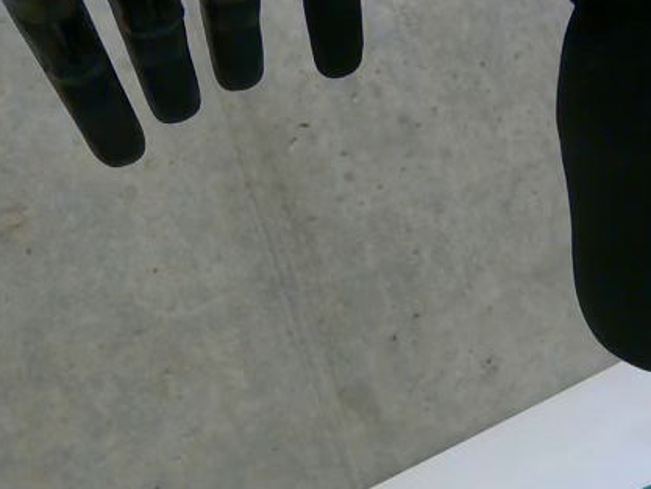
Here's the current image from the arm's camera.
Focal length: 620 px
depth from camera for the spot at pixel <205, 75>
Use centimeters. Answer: approx. 69.3 cm
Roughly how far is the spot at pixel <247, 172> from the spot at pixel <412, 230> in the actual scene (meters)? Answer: approx. 0.213 m
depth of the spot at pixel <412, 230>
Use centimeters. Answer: approx. 75.5 cm
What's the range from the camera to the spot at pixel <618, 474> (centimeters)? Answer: approx. 53.3 cm
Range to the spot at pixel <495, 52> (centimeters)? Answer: approx. 81.9 cm
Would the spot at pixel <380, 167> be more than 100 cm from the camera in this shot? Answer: no
